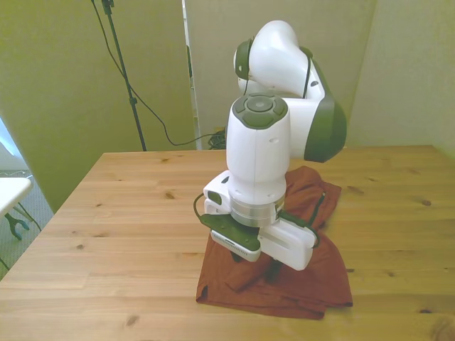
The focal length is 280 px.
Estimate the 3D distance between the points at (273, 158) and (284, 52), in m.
0.30
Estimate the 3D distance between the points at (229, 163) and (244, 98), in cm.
8.8
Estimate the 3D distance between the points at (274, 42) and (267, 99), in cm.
27.6
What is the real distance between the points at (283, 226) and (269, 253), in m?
0.07
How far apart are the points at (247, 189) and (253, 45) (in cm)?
35.6
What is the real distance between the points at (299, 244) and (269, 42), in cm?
40.4
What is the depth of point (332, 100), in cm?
42.5
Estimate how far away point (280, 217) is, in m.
0.42
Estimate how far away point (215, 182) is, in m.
0.47
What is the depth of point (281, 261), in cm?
45.1
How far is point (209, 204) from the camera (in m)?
0.49
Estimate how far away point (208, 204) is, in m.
0.49
